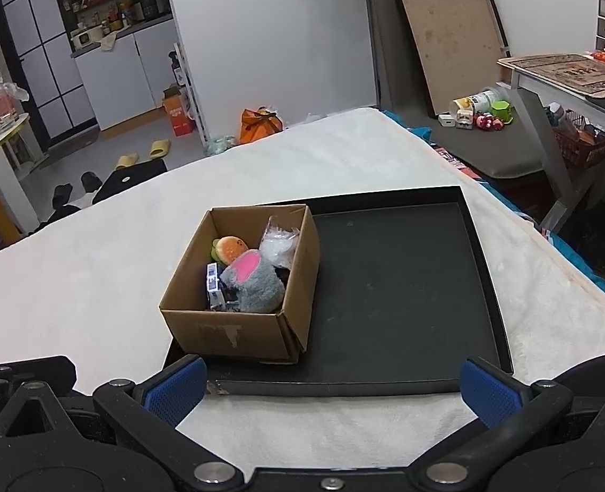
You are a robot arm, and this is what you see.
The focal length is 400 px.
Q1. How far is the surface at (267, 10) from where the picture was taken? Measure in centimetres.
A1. 156.5 centimetres

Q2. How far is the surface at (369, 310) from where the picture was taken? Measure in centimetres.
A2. 50.0 centimetres

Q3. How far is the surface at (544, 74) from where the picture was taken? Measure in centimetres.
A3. 47.8 centimetres

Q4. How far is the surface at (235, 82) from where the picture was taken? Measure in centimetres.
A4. 171.7 centimetres

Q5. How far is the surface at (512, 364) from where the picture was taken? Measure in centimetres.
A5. 36.6 centimetres

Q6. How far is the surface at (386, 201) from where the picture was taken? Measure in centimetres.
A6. 63.6 centimetres

